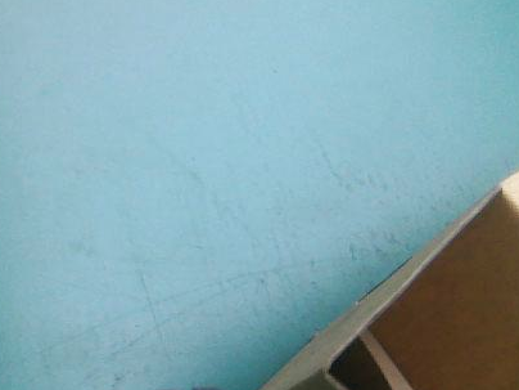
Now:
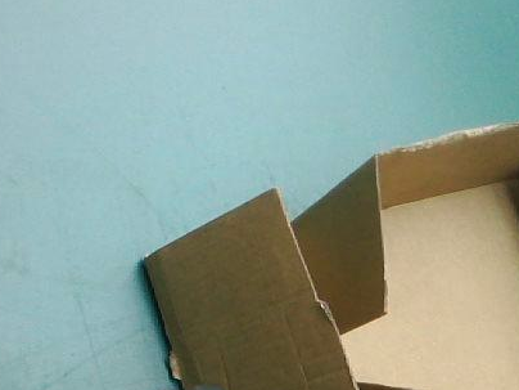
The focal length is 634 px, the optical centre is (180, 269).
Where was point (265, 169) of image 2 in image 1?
[318, 146]
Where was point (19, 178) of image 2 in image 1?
[85, 168]
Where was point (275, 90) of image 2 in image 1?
[327, 71]
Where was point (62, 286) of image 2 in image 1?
[126, 264]
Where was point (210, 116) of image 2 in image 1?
[262, 101]
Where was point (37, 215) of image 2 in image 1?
[102, 201]
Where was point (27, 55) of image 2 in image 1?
[89, 57]
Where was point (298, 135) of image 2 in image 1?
[351, 113]
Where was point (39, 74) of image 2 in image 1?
[100, 73]
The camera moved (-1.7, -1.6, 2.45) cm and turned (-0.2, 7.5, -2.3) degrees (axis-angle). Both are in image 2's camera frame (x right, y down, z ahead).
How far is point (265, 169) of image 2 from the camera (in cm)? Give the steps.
In image 1: (318, 146)
Lens distortion: small
Corrected for the turn = (318, 146) rotated by (0.2, -7.5, 2.3) degrees = (238, 150)
Disparity in x = 238 - 265 = -27 px
Pixels from centre = 238 - 180 = 58 px
Depth = (focal length × move right - pixels from centre × move ahead) / disparity = (634 × (-1.7) - 58 × 2.45) / (-27) = (-1077.8 - 142.1) / (-27) = -1219.9 / (-27) = 45.2 cm
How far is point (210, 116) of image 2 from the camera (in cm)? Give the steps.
In image 1: (262, 101)
Lens distortion: small
Corrected for the turn = (262, 101) rotated by (0.2, -7.5, 2.3) degrees = (185, 102)
Disparity in x = 185 - 210 = -25 px
Pixels from centre = 185 - 180 = 5 px
Depth = (focal length × move right - pixels from centre × move ahead) / disparity = (634 × (-1.7) - 5 × 2.45) / (-25) = (-1077.8 - 12.25) / (-25) = -1090.05 / (-25) = 43.6 cm
